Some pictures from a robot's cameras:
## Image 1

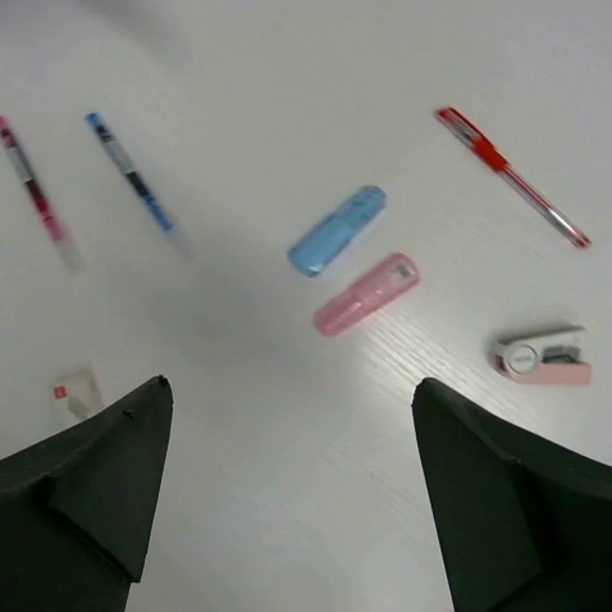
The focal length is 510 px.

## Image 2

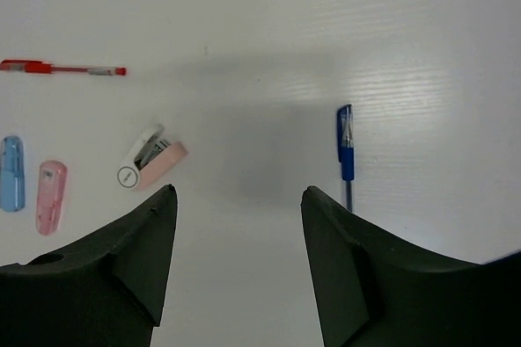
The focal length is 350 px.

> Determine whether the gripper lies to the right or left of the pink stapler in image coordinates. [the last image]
right
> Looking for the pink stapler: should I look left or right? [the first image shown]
right
